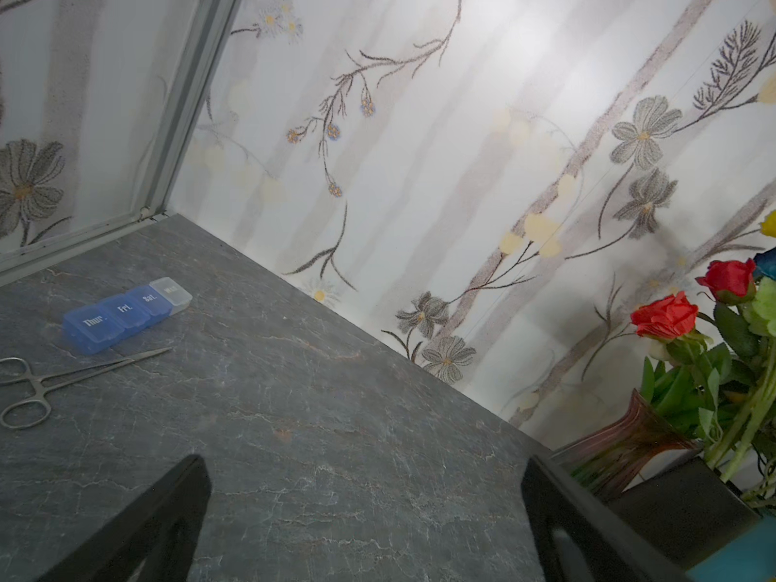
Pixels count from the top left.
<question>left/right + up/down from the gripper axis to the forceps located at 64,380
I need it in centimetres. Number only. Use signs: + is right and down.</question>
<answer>[-23.2, 8.8]</answer>
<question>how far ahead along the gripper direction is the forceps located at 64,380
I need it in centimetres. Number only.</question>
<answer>13.4</answer>
